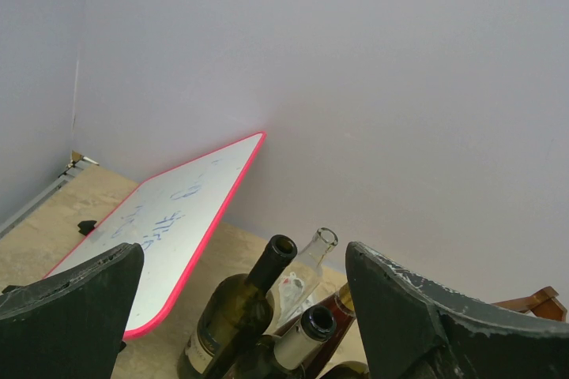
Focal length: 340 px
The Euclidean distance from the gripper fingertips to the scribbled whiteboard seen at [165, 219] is 318 mm.
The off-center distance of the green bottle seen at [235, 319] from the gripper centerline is 20 mm left.
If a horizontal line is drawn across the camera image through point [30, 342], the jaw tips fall above it.
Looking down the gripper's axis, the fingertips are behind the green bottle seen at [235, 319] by 65 mm.
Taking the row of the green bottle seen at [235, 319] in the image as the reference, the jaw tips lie above it.
